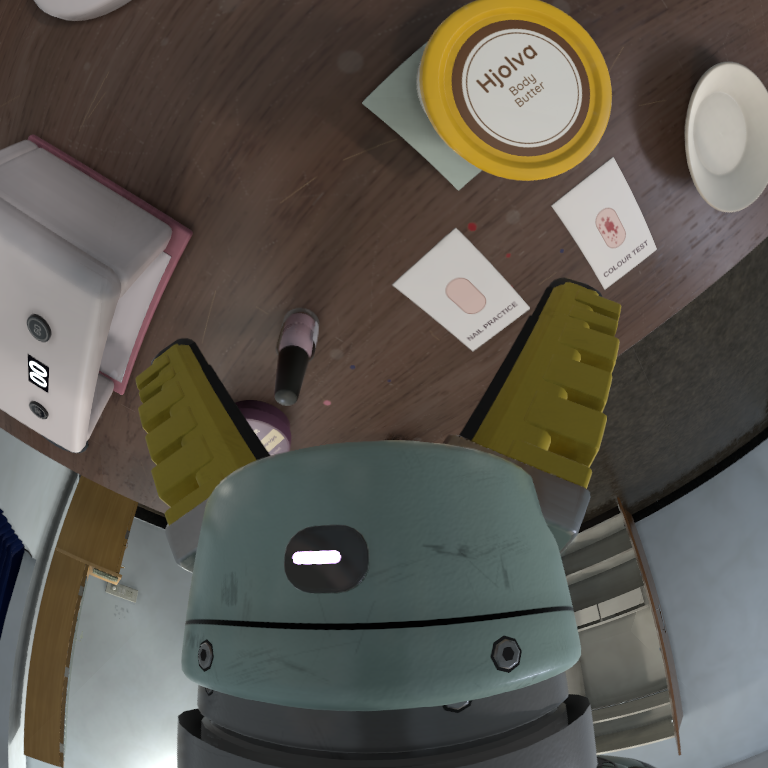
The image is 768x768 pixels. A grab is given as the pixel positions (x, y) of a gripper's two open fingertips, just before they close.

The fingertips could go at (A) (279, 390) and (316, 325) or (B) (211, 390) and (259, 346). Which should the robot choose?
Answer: A

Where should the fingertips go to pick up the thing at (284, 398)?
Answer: [[269, 349], [316, 367]]

